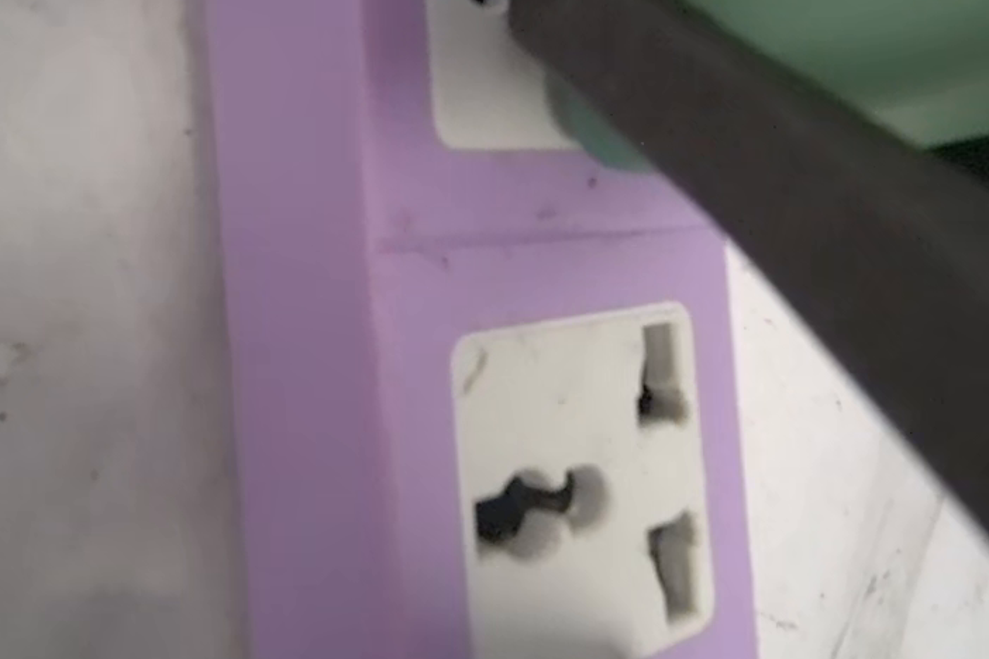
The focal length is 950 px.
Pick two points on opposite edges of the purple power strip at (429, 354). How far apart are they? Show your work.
Actual span ≈ 5.7 cm
Opposite edges: (233, 370), (729, 332)
Apparent span = √((729 - 233)² + (370 - 332)²) = 497 px
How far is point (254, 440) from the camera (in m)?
0.10
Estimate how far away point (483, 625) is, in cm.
9.0
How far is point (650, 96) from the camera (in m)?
0.07
